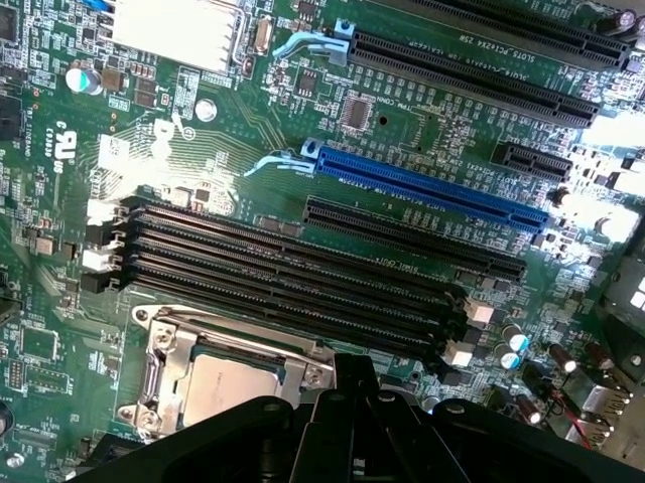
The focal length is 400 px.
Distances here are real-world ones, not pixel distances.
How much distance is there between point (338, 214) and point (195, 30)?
8.1 centimetres

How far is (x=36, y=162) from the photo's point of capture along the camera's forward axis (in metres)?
0.156

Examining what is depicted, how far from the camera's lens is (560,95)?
134 millimetres

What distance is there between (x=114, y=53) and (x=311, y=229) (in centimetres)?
9.8

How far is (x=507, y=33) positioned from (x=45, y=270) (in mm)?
203

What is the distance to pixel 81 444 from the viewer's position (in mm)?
198

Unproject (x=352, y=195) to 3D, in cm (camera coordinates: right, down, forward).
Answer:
(1.2, -2.0, 15.7)

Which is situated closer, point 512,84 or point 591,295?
point 512,84

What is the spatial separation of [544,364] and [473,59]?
0.134m

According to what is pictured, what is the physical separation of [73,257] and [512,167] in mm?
180

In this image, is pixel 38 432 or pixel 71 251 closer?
pixel 71 251

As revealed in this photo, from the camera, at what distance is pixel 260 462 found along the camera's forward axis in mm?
94

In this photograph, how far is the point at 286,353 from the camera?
175 millimetres

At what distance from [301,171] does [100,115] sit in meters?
0.080

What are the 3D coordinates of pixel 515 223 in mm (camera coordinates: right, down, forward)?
(73, -8, 149)

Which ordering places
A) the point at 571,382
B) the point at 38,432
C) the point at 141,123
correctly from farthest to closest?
the point at 38,432, the point at 571,382, the point at 141,123

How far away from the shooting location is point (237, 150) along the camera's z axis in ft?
0.502

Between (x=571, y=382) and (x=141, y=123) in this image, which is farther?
(x=571, y=382)

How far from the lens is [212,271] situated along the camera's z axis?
16.4cm

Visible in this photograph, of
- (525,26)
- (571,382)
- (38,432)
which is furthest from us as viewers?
(38,432)

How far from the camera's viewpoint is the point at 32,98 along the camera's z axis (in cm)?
14.9

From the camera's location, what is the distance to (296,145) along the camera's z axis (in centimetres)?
15.2

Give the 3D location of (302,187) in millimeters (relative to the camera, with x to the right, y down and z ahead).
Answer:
(-8, -23, 157)
